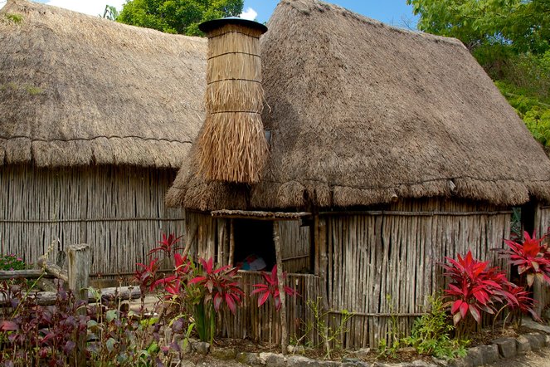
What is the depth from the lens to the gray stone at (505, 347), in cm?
660.2
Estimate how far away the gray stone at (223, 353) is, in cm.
636.3
